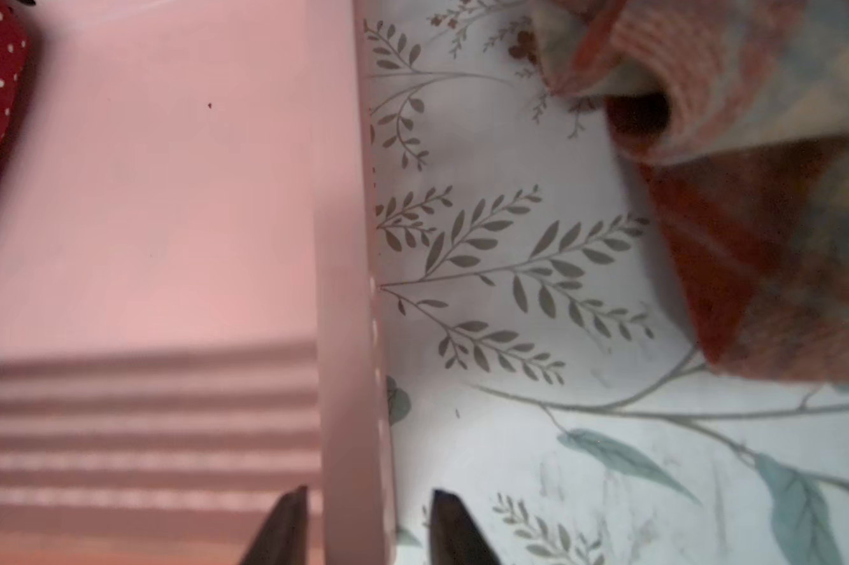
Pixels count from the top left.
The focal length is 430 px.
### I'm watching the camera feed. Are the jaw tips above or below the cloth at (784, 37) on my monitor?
below

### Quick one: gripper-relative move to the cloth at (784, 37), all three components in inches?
right 3.0 in / up 3.5 in / forward 1.1 in

